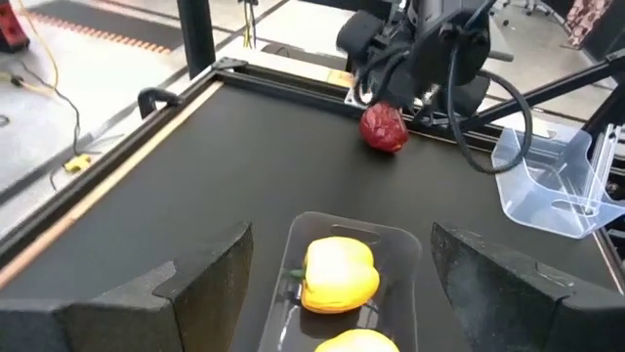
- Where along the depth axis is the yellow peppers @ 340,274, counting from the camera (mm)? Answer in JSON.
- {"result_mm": 311}
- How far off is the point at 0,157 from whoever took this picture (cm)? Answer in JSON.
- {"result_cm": 158.5}
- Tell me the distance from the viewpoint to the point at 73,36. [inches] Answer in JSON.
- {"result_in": 101.5}
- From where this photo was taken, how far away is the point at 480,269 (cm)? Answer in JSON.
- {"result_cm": 7.9}
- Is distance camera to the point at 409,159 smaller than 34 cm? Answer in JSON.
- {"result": false}
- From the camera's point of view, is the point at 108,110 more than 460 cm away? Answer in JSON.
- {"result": false}
